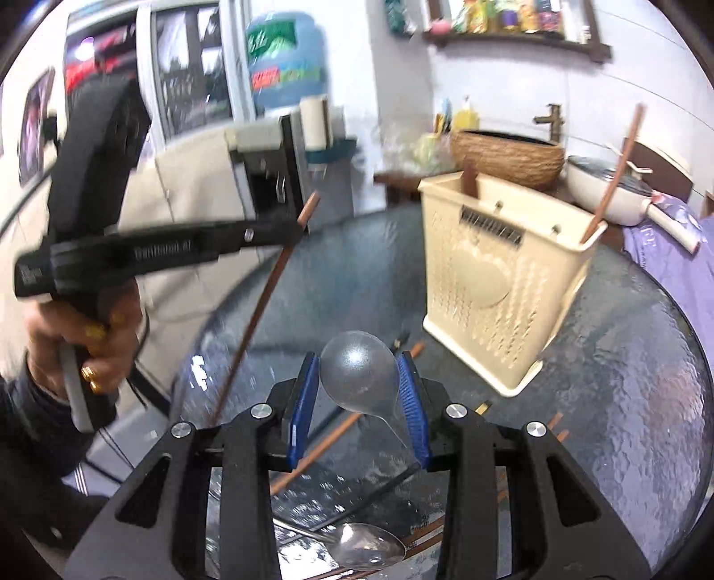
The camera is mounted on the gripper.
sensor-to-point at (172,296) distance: 949 mm
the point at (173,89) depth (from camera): 670 mm
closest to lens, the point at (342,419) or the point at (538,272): the point at (538,272)
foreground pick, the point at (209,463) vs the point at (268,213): the point at (209,463)
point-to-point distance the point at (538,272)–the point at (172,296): 1190 mm
